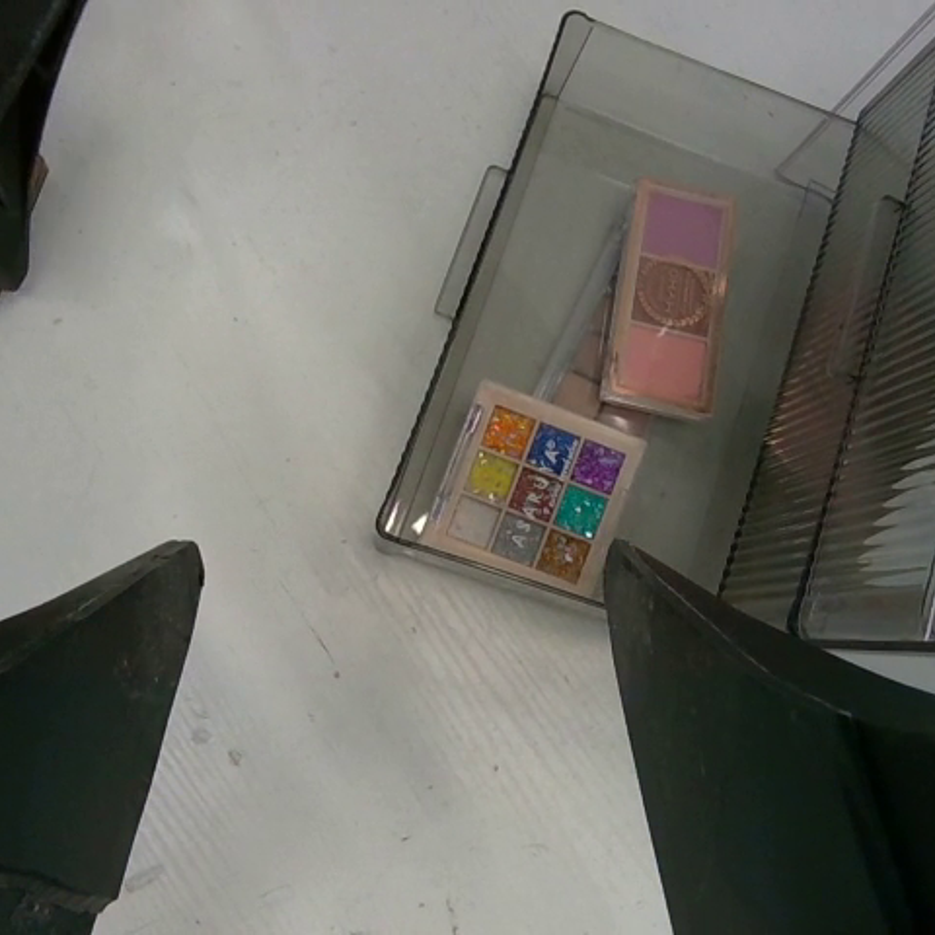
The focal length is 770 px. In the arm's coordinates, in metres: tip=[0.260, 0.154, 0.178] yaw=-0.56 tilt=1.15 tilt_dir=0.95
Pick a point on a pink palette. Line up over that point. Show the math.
Pink palette: pixel (678, 299)
Where the gripper would land: (354, 623)
Offset right in the picture ≈ 0.130 m
Offset up in the picture ≈ 0.136 m
Picture right, in the arm's axes = (cos(yaw), sin(yaw)) = (cos(-0.56), sin(-0.56)) = (0.847, -0.531)
Picture up, in the arm's axes = (-sin(yaw), cos(yaw)) = (0.531, 0.847)
Move = offset right × picture right + offset up × picture up = 0.130 × (0.847, -0.531) + 0.136 × (0.531, 0.847) = (0.182, 0.046) m
Target = tip + move = (0.260, 0.154) + (0.182, 0.046) = (0.442, 0.200) m
Distance to move = √(0.182² + 0.046²) = 0.188 m
Lined up before moving (within 0.02 m)? 0.188 ≥ 0.02, so no
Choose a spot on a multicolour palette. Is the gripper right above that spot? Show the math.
Multicolour palette: pixel (546, 486)
Where the gripper would land: (354, 623)
Offset right in the picture ≈ 0.072 m
Offset up in the picture ≈ 0.053 m
Picture right, in the arm's axes = (cos(yaw), sin(yaw)) = (cos(-0.56), sin(-0.56)) = (0.847, -0.531)
Picture up, in the arm's axes = (-sin(yaw), cos(yaw)) = (0.531, 0.847)
Move = offset right × picture right + offset up × picture up = 0.072 × (0.847, -0.531) + 0.053 × (0.531, 0.847) = (0.089, 0.007) m
Target = tip + move = (0.260, 0.154) + (0.089, 0.007) = (0.349, 0.161) m
Distance to move = √(0.089² + 0.007²) = 0.089 m
Lined up (within 0.02 m)? 0.089 ≥ 0.02, so no
